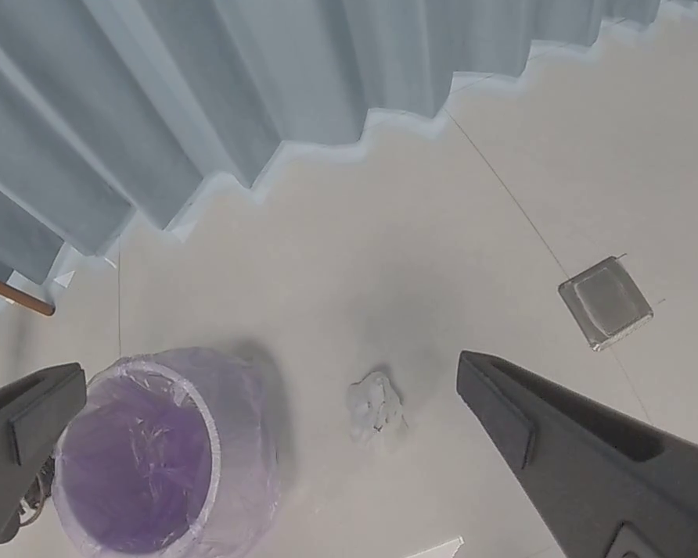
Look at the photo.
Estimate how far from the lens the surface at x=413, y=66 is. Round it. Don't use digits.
sixty-seven centimetres
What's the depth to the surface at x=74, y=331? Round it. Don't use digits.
seventy-seven centimetres
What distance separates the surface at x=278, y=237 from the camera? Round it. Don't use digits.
seventy-seven centimetres
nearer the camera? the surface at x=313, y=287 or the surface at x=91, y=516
the surface at x=91, y=516
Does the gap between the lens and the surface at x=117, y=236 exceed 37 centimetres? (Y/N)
Y
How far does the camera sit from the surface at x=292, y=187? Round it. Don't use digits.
eighty-one centimetres
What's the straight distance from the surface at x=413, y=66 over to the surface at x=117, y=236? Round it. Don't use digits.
seventy-five centimetres
